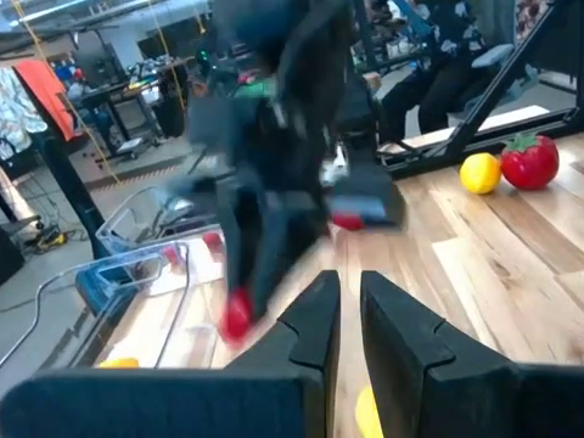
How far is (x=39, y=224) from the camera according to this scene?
371.6 cm

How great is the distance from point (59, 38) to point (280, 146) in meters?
5.283

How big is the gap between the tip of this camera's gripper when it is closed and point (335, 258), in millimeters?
377

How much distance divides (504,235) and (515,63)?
278 millimetres

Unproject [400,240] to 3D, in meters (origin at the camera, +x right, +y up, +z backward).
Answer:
(0.133, -0.026, -0.473)

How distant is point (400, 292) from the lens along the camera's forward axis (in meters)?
0.088

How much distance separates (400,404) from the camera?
6.9 centimetres

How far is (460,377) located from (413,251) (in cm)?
41.5

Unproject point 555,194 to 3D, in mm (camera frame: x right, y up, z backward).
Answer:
(320, 30, -456)

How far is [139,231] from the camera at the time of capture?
604 mm

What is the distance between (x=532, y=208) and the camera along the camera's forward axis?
444mm

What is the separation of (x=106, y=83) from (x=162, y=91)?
2.031 ft

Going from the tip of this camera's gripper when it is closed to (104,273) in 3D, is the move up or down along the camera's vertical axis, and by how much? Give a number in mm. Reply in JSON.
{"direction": "down", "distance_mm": 46}

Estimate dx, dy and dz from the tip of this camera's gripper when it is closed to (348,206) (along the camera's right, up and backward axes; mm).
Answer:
(17, 28, -124)

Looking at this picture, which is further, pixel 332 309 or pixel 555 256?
pixel 555 256

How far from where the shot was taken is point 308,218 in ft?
0.830

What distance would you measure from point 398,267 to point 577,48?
0.427 meters

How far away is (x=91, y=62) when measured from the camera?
182.39 inches

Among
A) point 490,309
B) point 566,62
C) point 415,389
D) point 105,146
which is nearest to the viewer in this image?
point 415,389

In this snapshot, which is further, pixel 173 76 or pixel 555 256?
pixel 173 76

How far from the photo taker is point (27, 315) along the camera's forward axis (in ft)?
8.264

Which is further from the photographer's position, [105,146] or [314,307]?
[105,146]

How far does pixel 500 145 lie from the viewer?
0.588 meters

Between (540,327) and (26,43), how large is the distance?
5455 millimetres

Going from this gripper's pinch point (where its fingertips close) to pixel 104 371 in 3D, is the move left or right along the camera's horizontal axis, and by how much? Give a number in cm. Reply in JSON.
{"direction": "left", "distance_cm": 3.4}

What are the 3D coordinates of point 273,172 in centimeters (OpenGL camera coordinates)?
(-1.2, 3.0, -25.3)

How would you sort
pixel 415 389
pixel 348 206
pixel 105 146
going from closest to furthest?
1. pixel 415 389
2. pixel 348 206
3. pixel 105 146
